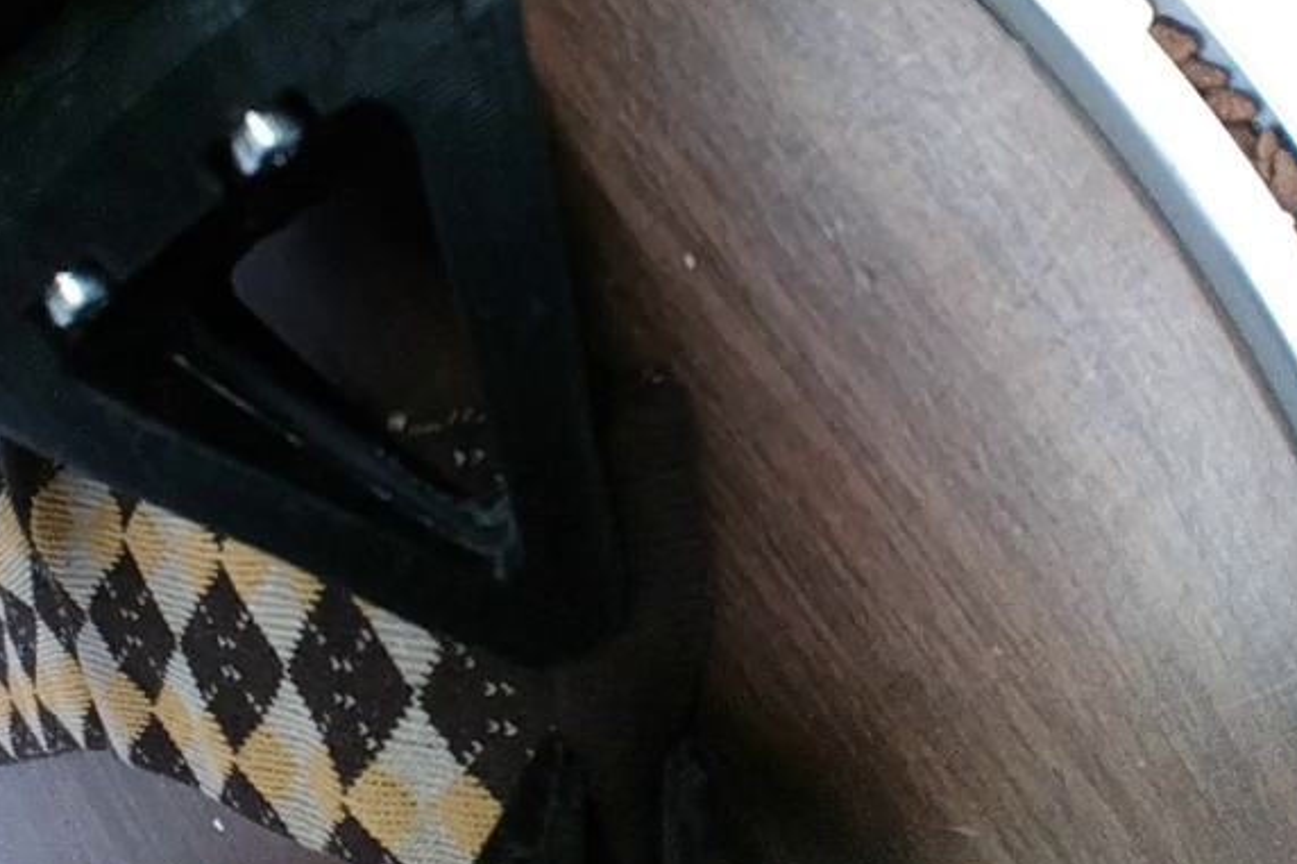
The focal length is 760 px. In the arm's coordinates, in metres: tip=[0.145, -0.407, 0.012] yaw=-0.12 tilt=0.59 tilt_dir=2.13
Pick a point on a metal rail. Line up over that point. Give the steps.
Metal rail: at (1143, 60)
Going straight down, the gripper lands at: (626, 769)
Gap right in the picture: about 0.068 m
Gap up in the picture: about 0.092 m
Picture right, in the arm's axes = (cos(yaw), sin(yaw)) = (cos(-0.12), sin(-0.12)) = (0.993, -0.120)
Picture up, in the arm's axes = (-sin(yaw), cos(yaw)) = (0.120, 0.993)
Move = gap right * picture right + gap up * picture up = 0.068 * (0.993, -0.120) + 0.092 * (0.120, 0.993) = (0.079, 0.083) m
Goal = tip + move = (0.145, -0.407) + (0.079, 0.083) = (0.224, -0.324) m
Distance to move = sqrt(0.079^2 + 0.083^2) = 0.115 m
Already lined up (within 0.02 m)? 0.115 >= 0.02, so no
